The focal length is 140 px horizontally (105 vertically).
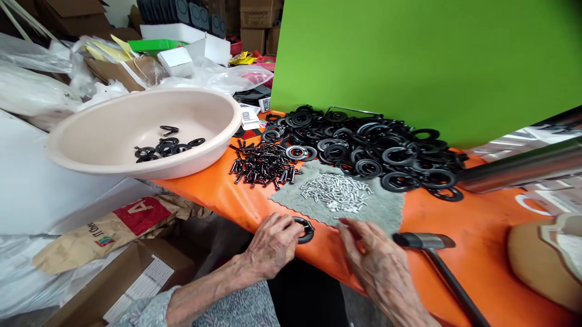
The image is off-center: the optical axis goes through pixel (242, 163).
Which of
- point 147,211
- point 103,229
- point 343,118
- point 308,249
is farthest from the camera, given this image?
point 147,211

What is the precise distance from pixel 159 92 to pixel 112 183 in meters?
0.540

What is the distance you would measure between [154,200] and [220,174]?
489 mm

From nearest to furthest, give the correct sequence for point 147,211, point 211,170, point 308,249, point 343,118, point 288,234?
point 288,234 < point 308,249 < point 211,170 < point 343,118 < point 147,211

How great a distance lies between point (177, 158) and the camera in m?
0.232

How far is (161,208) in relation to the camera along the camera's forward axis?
2.094ft

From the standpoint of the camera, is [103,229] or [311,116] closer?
[311,116]

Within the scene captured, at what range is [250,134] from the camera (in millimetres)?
483

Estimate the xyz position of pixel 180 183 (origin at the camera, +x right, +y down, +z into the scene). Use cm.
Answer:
(-16.0, 6.9, 36.5)

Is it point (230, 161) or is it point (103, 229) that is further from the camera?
point (103, 229)

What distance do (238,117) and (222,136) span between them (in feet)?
0.271

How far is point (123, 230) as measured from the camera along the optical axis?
52.8 cm

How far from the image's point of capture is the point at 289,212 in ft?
0.975

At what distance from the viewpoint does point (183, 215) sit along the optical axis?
673 millimetres

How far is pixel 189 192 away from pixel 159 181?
10.0 centimetres

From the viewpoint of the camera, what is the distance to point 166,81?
1.566 ft

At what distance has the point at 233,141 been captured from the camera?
46.3cm

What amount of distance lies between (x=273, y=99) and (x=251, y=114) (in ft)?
0.378

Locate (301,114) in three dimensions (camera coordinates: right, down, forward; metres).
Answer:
(0.193, -0.211, 0.465)

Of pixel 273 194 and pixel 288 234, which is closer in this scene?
pixel 288 234

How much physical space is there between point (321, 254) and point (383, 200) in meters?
0.211

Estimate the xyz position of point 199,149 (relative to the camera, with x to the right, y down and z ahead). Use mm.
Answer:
(-75, -32, 247)

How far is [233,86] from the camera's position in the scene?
1.667 ft
